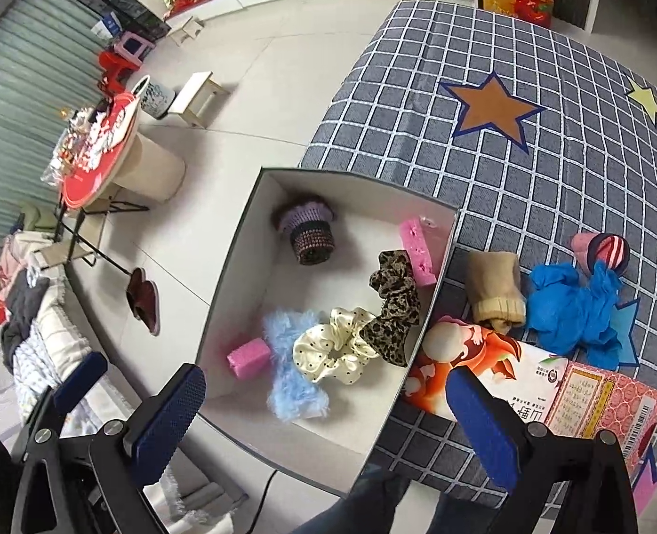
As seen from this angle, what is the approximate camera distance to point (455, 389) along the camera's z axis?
9.5cm

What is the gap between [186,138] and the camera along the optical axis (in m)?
1.385

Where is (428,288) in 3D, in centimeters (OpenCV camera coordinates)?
(10.1, 2.1, 28.0)

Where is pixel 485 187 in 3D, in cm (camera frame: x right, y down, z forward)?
(19.1, -9.9, 30.7)

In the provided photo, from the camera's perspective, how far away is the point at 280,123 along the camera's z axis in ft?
3.776

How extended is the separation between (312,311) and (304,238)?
0.084 meters

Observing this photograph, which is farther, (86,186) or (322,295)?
(86,186)

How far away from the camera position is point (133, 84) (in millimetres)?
2061

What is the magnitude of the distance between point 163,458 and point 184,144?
5.520 feet

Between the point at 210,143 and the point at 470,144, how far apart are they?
132.9 centimetres

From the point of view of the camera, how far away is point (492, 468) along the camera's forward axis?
61mm

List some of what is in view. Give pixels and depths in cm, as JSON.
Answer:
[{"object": "fluffy light-blue scrunchie", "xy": [290, 371], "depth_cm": 30.5}, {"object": "checked tablecloth", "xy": [556, 159], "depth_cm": 27.5}, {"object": "white box", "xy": [236, 263], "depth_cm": 29.8}, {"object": "cream polka-dot scrunchie", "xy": [335, 345], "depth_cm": 29.6}, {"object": "orange printed carton", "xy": [485, 362], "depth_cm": 21.9}]

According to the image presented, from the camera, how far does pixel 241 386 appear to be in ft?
1.176

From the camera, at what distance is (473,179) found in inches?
12.37

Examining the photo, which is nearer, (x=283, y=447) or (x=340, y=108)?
(x=283, y=447)

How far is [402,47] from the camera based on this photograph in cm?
37.2

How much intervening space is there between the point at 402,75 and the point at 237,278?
375mm

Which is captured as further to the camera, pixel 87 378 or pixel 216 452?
pixel 216 452
